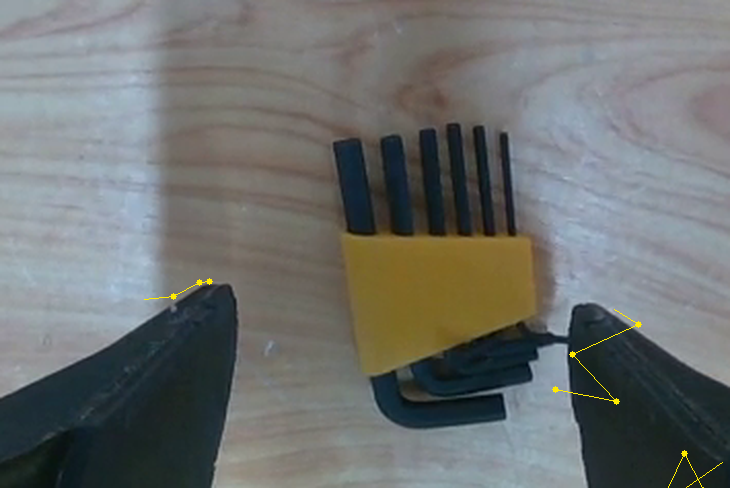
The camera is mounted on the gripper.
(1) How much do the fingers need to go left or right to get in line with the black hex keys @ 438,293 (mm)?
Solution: Best guess: 7 mm to the right.
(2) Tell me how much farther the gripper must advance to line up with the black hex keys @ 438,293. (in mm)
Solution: Something like 5 mm.
